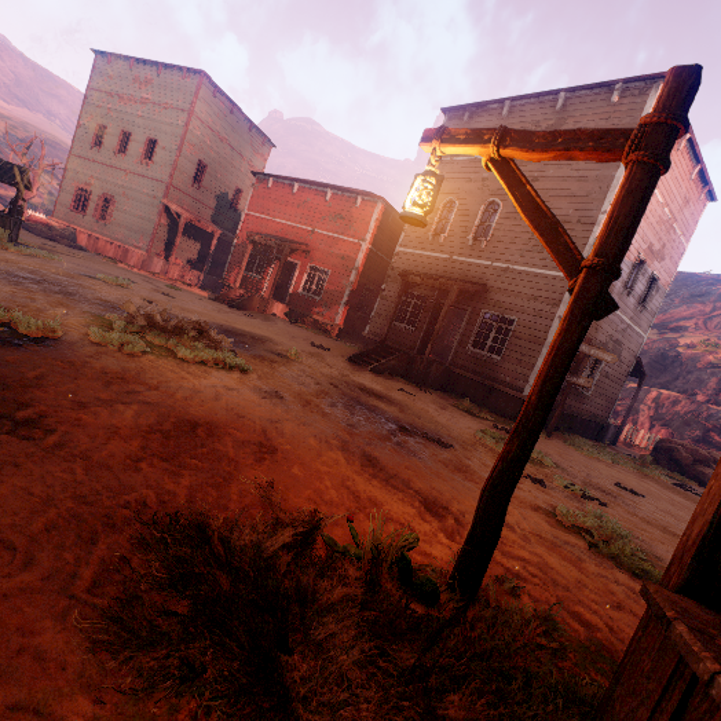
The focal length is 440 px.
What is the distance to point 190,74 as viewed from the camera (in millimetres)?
23770

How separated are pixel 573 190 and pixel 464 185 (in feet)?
14.4

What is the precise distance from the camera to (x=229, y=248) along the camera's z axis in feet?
101

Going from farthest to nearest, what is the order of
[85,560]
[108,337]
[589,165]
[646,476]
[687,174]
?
[687,174]
[589,165]
[646,476]
[108,337]
[85,560]

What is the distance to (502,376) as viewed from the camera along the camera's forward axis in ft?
49.9

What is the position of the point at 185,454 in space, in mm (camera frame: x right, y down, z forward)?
(-1431, 768, 3476)

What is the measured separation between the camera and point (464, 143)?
129 inches

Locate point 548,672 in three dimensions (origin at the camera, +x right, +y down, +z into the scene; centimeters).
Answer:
(99, 166, 238)

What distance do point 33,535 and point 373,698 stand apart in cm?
172

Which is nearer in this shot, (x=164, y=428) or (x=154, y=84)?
(x=164, y=428)

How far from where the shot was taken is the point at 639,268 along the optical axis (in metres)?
17.1

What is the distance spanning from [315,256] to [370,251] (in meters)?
2.78

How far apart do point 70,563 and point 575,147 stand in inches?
140

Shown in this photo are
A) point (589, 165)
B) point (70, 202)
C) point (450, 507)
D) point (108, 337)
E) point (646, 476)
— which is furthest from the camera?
point (70, 202)

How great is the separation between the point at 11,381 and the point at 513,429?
4.00 m

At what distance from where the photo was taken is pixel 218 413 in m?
4.81

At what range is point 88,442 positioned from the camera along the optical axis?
3.06 metres

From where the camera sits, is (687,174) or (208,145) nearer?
(687,174)

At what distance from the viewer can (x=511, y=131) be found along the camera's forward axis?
310cm

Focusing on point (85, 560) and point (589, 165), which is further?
point (589, 165)

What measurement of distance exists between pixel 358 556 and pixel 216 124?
28873 millimetres

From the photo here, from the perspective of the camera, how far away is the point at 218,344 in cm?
759

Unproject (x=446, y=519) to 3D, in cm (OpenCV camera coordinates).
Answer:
(81, 153, 426)
